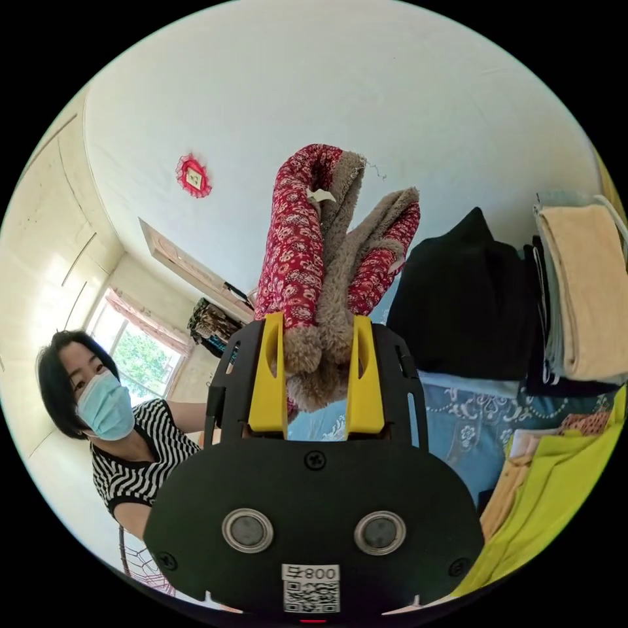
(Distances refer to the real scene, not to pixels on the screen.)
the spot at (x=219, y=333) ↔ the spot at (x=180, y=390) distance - 53.5 inches
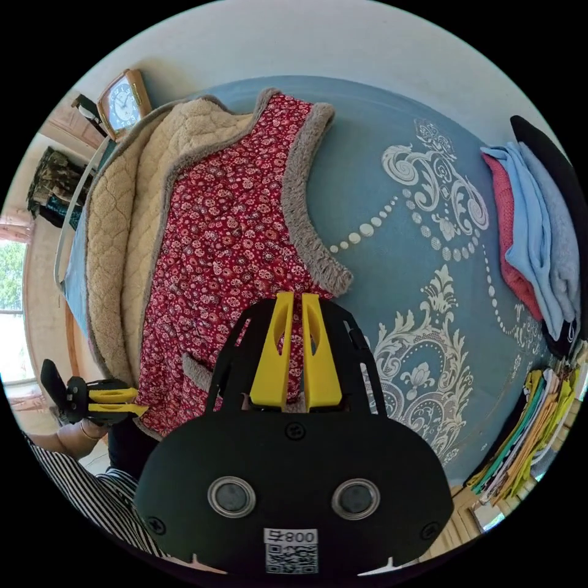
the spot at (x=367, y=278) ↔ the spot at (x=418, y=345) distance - 4.0 inches
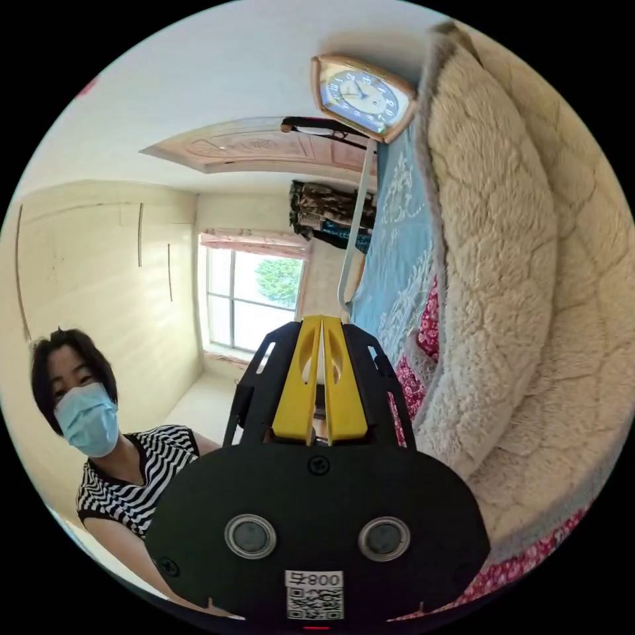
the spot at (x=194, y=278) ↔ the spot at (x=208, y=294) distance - 14.9 inches
